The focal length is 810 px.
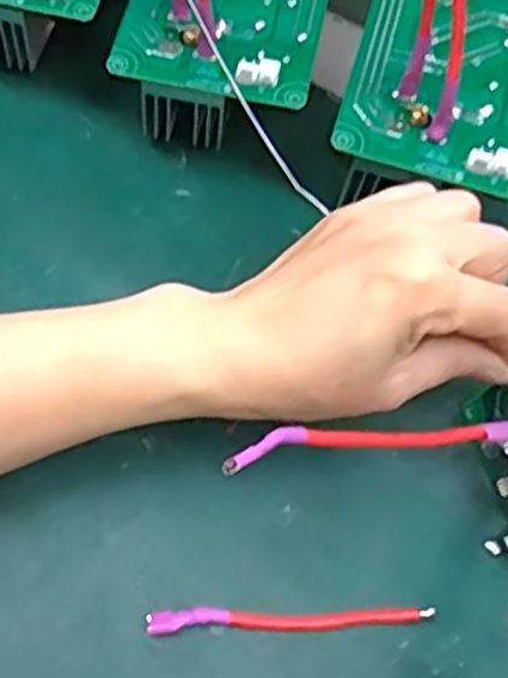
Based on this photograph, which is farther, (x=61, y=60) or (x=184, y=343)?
(x=61, y=60)

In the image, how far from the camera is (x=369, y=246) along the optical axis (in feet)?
0.84

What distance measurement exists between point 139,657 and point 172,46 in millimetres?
232

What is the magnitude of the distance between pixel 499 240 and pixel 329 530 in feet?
0.39

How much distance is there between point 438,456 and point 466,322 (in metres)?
0.08

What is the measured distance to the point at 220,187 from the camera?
0.36m

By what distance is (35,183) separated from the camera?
35.3 centimetres

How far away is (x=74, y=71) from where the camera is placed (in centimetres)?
39.1

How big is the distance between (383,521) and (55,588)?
123 millimetres

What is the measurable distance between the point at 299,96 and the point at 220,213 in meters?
0.06

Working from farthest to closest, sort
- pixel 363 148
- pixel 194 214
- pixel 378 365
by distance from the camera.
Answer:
pixel 194 214, pixel 363 148, pixel 378 365

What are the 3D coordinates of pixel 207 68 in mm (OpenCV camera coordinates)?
(-19, -108, 325)

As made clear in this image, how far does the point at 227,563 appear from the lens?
0.29 meters

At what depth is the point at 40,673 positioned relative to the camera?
10.41 inches

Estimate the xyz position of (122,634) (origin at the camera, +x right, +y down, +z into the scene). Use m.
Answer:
(-0.045, 0.101, 0.273)

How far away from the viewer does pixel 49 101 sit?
376 mm

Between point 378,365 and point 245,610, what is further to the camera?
point 245,610

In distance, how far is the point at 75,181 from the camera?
0.36 meters

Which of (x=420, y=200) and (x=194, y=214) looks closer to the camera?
(x=420, y=200)

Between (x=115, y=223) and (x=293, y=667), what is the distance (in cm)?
19.4

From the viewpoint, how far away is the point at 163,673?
0.27m

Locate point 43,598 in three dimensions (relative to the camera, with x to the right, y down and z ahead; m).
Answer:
(-0.073, 0.090, 0.274)

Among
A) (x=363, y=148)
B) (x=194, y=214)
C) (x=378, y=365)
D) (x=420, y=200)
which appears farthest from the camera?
(x=194, y=214)
